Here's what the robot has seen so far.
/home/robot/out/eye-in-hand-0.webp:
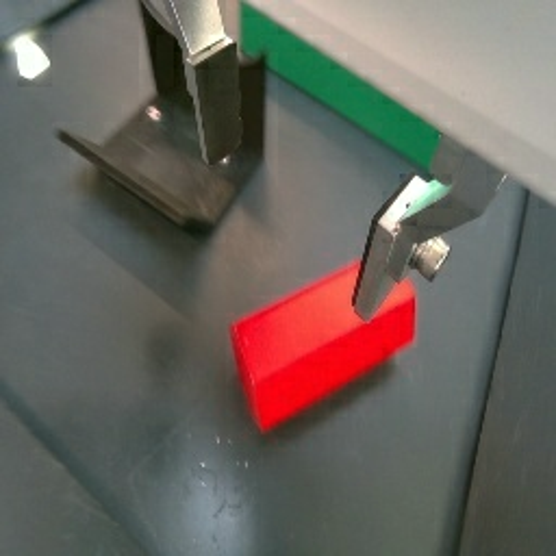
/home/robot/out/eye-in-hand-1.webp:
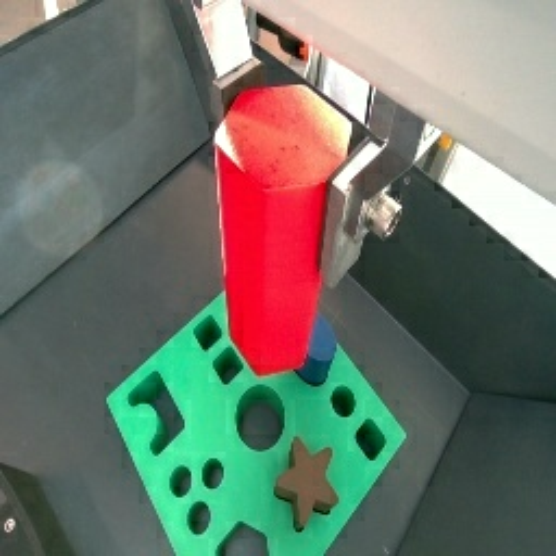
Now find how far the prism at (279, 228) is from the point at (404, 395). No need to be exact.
0.36 m

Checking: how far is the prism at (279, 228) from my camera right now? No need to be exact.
0.12 m

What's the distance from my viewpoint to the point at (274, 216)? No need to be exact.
0.12 m

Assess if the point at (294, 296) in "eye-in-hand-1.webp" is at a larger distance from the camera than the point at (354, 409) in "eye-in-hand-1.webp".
no

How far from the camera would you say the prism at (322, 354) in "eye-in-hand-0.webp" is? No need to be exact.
0.18 m

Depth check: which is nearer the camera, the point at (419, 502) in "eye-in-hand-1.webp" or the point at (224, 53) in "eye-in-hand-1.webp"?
the point at (224, 53) in "eye-in-hand-1.webp"

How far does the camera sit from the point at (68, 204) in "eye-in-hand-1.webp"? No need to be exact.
0.48 m

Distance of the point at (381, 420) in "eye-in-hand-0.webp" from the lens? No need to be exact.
0.21 m

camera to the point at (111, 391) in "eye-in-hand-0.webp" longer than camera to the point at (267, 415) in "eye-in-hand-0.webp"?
yes

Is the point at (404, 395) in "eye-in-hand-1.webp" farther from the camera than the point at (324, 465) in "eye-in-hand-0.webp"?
yes

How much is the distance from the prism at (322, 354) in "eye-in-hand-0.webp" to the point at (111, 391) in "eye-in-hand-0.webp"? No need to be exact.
0.13 m

